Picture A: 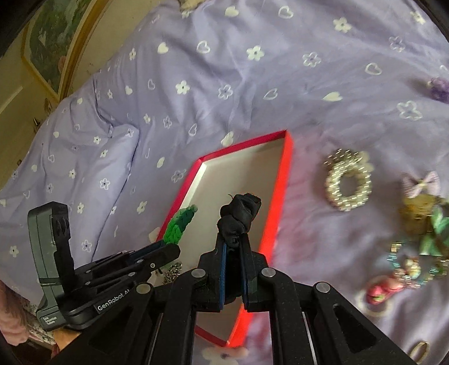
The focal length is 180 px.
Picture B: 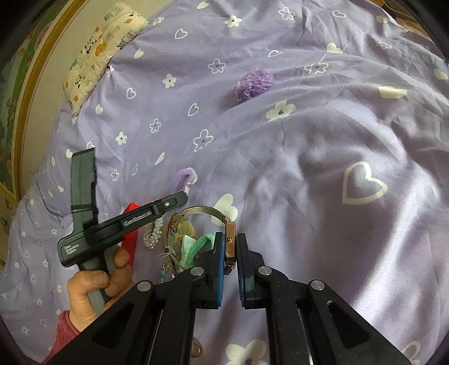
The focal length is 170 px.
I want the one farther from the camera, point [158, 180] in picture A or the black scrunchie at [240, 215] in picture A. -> Point [158, 180] in picture A.
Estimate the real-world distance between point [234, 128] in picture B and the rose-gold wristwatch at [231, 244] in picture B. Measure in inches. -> It comes to 7.5 inches.
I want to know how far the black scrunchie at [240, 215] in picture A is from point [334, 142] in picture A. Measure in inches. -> Roughly 7.2 inches in a straight line.
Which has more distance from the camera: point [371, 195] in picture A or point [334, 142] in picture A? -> point [334, 142] in picture A
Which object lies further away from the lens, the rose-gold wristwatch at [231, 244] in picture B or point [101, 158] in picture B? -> Point [101, 158] in picture B is the farther one.
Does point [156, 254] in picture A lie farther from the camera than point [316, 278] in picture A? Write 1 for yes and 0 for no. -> 1
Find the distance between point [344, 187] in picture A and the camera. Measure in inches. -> Maybe 6.6 inches.
